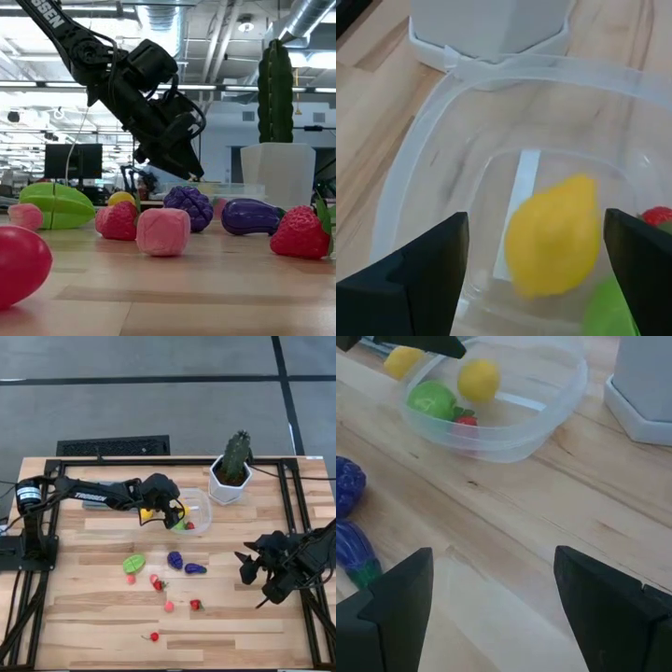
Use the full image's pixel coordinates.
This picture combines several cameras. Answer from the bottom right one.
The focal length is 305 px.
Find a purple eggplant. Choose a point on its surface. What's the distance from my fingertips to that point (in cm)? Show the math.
Where the fingertips would meet: pixel (495, 557), depth ≈ 10.9 cm
Purple eggplant: pixel (348, 548), depth ≈ 23.6 cm
Ahead = object depth - fingertip depth = 23.6 - 10.9 = 12.7 cm
Right of the fingertips ≈ -10.2 cm
Down from the fingertips ≈ 1.5 cm
Straight-line distance = √(ahead² + right² + down²) = √(12.7² + (-10.2)² + 1.5²) = 16.4 cm
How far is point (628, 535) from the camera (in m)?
0.227
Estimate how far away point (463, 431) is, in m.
0.254
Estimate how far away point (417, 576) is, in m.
0.081
